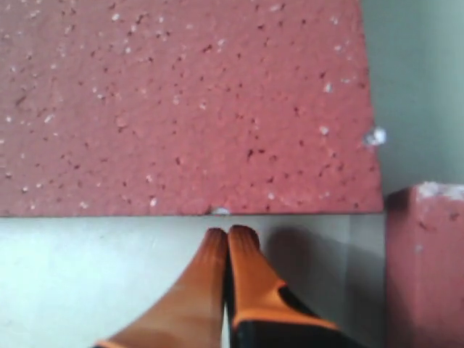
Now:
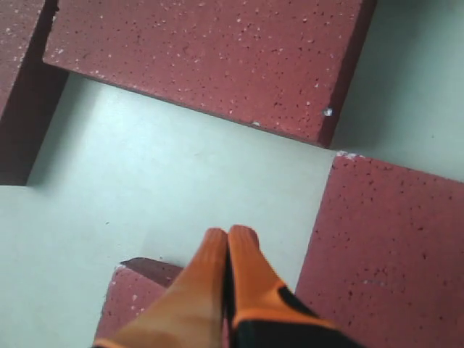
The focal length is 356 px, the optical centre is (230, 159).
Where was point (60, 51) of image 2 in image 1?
out of view
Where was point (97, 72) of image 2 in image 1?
out of view
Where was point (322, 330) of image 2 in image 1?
on the gripper
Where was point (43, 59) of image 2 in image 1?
out of view
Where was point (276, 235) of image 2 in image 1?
out of view
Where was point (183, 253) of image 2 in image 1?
out of view
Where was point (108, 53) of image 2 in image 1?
out of view
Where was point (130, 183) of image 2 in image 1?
out of view
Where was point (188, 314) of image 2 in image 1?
on the gripper
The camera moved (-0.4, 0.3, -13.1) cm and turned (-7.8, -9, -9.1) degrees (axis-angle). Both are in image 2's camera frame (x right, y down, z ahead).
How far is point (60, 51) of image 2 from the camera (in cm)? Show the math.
Same point in image 1: out of view, so can't triangulate
Depth: about 29.4 cm
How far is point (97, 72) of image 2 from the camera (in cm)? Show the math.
Same point in image 1: out of view, so can't triangulate
Depth: about 27.7 cm
